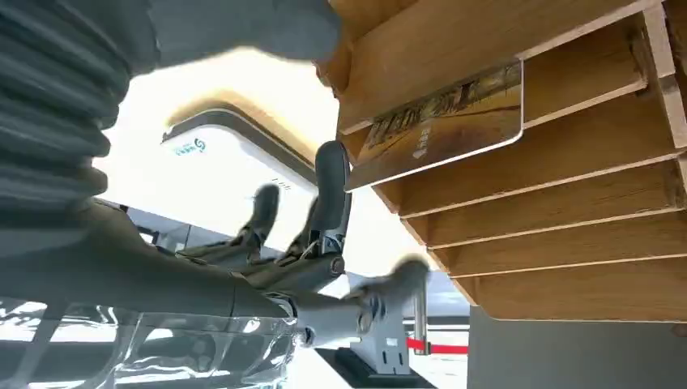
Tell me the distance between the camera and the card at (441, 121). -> About 0.10 m from the camera.
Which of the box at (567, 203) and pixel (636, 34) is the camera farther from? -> I'd go with the box at (567, 203).
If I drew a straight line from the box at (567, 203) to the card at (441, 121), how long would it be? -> Best guess: 0.07 m.
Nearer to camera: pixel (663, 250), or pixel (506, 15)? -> pixel (506, 15)
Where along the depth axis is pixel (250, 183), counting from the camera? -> 0.31 m.
